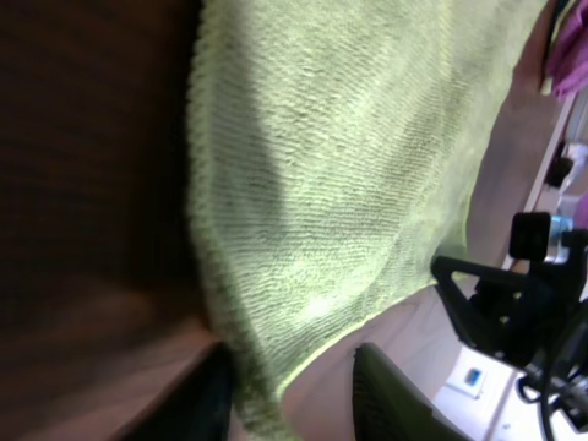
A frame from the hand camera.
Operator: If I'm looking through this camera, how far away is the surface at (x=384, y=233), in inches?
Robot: 6.7 inches
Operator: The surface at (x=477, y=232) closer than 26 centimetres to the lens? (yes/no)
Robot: No
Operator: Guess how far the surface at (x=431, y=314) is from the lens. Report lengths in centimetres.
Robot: 41.3 centimetres
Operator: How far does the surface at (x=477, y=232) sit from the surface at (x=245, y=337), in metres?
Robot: 0.431 metres
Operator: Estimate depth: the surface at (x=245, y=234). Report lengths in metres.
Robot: 0.104 metres
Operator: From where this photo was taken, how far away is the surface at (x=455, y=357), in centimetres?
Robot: 83.3 centimetres
